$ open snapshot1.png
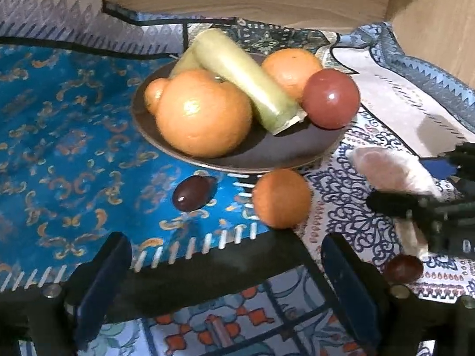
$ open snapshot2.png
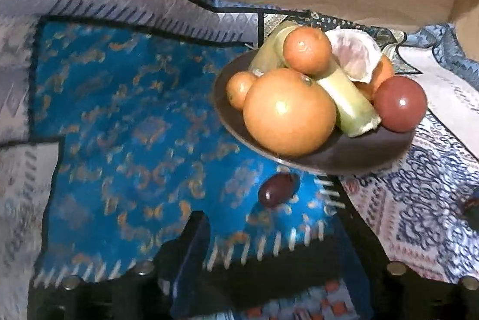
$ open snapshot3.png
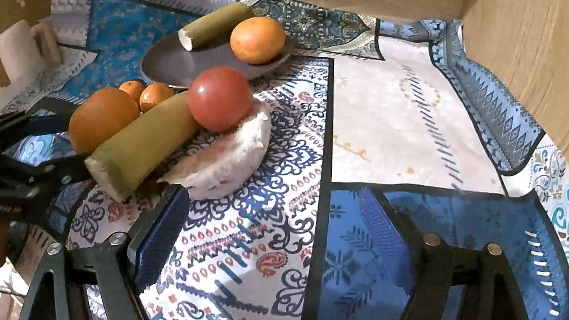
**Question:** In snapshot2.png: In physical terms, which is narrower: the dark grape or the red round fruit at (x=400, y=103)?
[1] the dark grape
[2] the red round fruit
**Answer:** 1

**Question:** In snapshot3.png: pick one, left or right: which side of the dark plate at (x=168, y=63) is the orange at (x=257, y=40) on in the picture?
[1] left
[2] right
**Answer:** 2

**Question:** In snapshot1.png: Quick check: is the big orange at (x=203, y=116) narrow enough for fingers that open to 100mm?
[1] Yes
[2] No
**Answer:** 1

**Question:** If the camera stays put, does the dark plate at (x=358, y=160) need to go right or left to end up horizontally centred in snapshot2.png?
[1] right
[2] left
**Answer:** 2

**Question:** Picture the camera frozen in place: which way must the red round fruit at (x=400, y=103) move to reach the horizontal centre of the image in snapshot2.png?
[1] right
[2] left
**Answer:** 2

